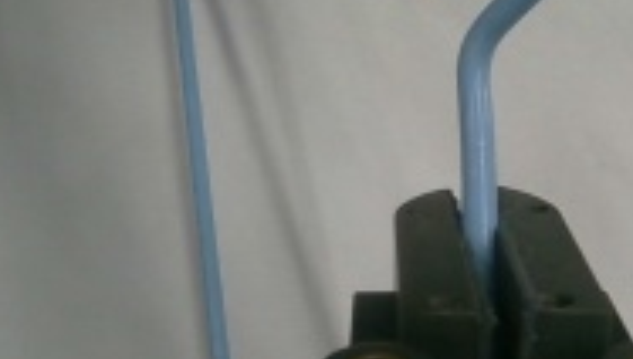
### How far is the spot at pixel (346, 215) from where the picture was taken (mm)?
218

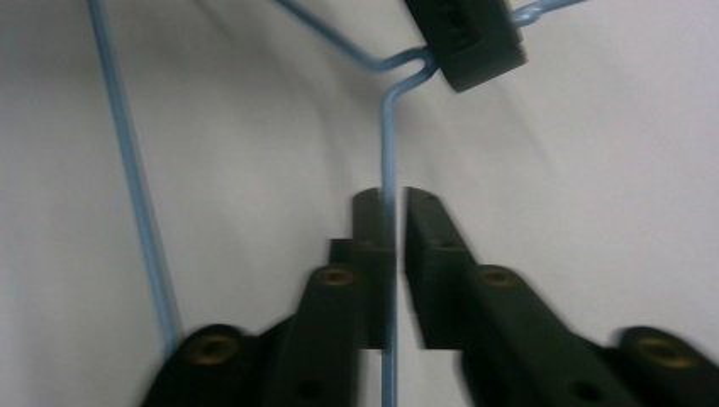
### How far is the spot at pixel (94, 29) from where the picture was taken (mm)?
166

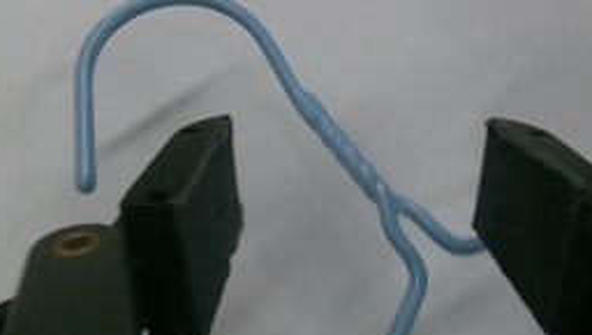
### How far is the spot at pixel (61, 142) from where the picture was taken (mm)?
153

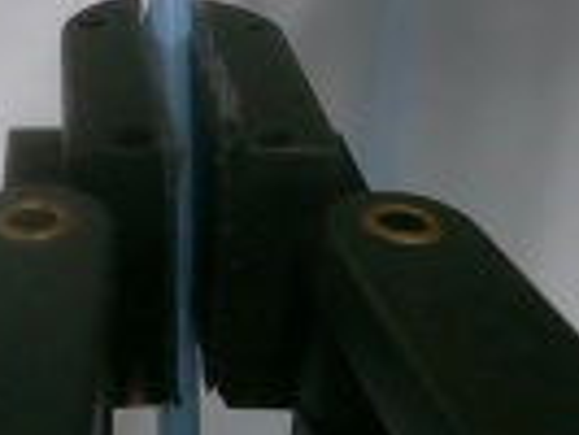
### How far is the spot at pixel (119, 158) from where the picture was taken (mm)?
86

